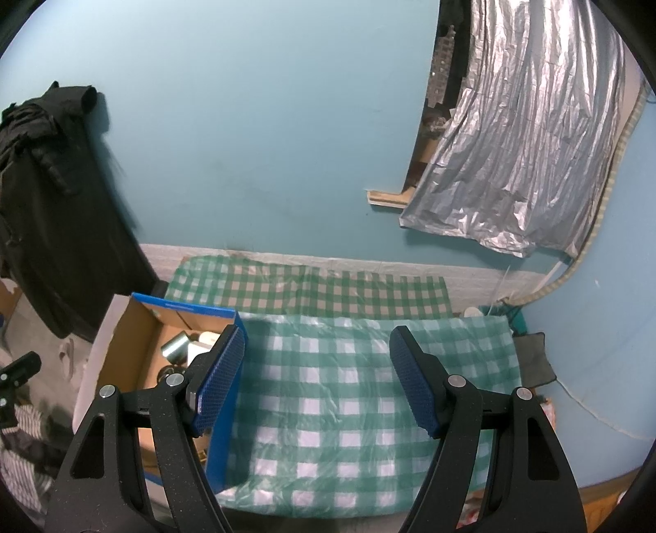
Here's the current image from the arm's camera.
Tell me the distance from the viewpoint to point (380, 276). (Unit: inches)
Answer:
38.7
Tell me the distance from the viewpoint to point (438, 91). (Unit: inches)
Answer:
19.7
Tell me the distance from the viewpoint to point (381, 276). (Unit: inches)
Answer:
38.7
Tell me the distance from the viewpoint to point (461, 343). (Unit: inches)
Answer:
18.1
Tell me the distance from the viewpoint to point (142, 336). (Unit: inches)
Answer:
15.9
